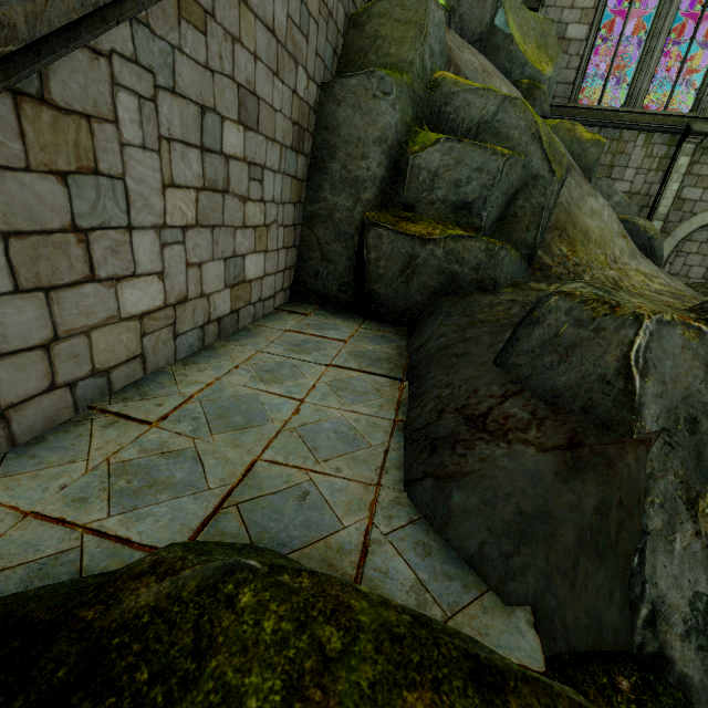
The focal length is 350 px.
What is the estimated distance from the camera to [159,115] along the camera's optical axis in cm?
268

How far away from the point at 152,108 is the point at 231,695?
3360 millimetres

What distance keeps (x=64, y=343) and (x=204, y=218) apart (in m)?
1.73

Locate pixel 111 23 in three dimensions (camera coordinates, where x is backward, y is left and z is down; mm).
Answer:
(-2152, 1476, -2008)

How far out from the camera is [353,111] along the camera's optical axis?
5.42 meters

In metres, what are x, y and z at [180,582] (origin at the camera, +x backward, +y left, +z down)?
(-0.83, 0.41, 0.54)

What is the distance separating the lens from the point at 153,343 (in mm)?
3078

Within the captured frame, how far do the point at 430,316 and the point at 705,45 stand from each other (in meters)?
36.3

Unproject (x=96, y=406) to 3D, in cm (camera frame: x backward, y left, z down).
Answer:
(-256, 186, 38)

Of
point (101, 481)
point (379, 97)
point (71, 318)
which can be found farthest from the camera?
point (379, 97)

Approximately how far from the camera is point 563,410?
7.30ft

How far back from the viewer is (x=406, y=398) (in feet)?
10.7

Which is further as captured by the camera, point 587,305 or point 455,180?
point 455,180

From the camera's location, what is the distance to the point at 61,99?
200 cm

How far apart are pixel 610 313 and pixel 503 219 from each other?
14.8 feet

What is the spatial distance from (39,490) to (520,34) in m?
14.8

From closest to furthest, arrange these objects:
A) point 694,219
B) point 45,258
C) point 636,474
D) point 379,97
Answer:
point 636,474 < point 45,258 < point 379,97 < point 694,219

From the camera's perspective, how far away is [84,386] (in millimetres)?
2508

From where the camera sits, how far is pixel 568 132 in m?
9.73

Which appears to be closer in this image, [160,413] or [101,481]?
[101,481]

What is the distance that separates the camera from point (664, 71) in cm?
2897

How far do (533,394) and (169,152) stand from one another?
11.0 ft
